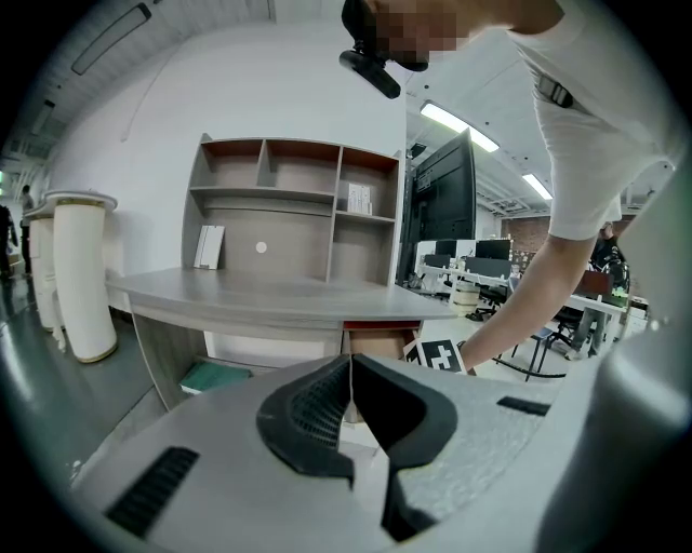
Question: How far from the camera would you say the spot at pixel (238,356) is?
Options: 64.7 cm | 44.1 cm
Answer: 64.7 cm

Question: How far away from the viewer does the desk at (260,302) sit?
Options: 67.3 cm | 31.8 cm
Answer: 31.8 cm

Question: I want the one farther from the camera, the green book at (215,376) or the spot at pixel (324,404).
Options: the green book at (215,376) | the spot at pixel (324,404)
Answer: the green book at (215,376)

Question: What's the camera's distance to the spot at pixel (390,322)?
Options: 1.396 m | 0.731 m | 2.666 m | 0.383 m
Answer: 0.383 m

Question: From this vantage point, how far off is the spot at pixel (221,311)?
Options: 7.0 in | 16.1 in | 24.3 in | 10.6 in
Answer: 10.6 in

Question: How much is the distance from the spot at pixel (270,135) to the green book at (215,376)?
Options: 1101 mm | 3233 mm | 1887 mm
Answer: 1101 mm

